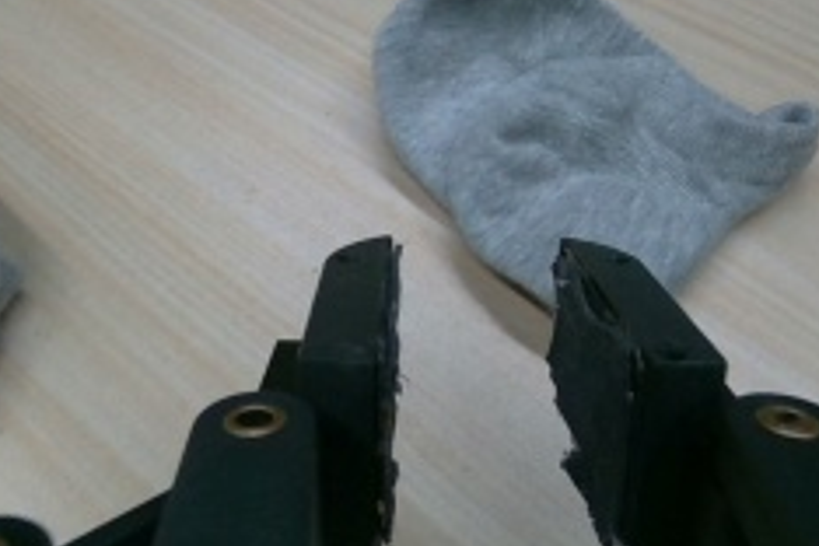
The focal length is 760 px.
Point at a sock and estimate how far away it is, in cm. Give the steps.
Pixel: (565, 138)
Opposite edges: (375, 47), (726, 231)
Size in the image = √((726 − 375)² + (231 − 47)²) = 396 px
Physical size ≈ 9.1 cm
Distance = focal length × physical size / size in the image = 760 × 9.1 / 396 = 17.5 cm
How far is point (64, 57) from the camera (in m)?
0.208
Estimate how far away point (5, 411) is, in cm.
15.2
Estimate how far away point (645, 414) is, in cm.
7.4
